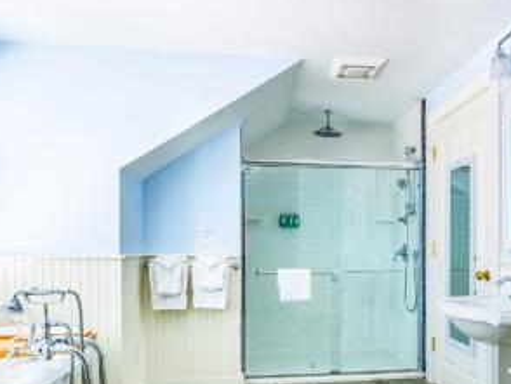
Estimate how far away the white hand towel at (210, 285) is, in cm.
310.9
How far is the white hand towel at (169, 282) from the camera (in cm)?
306.8
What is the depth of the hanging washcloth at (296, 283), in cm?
352.3
